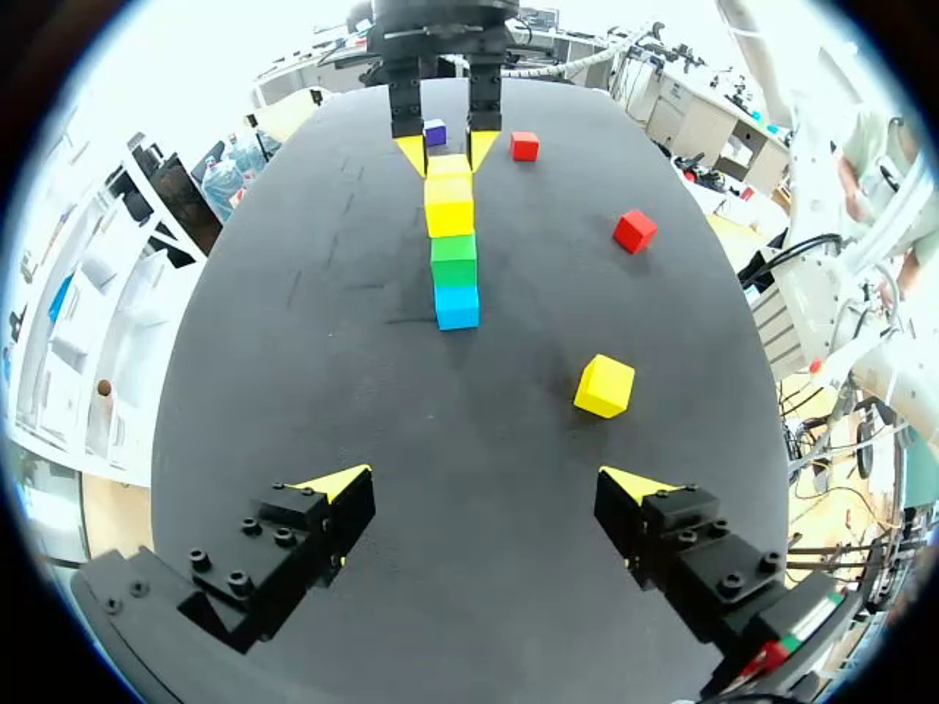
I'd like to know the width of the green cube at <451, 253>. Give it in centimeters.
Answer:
2.8cm
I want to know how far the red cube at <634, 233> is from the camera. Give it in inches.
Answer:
10.2in
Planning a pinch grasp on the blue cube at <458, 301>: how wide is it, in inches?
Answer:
1.2in
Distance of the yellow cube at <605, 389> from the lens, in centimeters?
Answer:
19.2cm
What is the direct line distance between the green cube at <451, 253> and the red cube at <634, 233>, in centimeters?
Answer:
18.8cm
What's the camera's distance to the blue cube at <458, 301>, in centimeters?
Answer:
21.3cm
